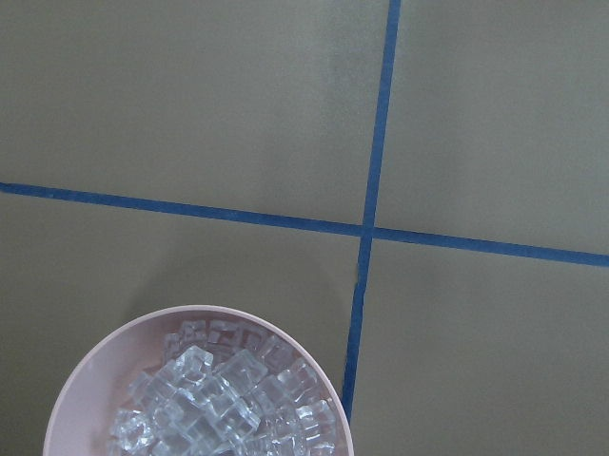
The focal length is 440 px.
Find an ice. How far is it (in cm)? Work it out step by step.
Pixel: (276, 353)
Edges: (264, 343), (288, 366)
Size in the image = √((288 - 264)² + (366 - 343)²) = 33 px
Physical size ≈ 2.4 cm
Depth = focal length · physical size / size in the image = 440 · 2.4 / 33 = 32.0 cm
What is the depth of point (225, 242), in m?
0.39
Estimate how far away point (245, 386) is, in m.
0.32
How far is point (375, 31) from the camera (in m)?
0.40
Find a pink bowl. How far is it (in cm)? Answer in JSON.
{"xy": [93, 391], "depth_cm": 31.4}
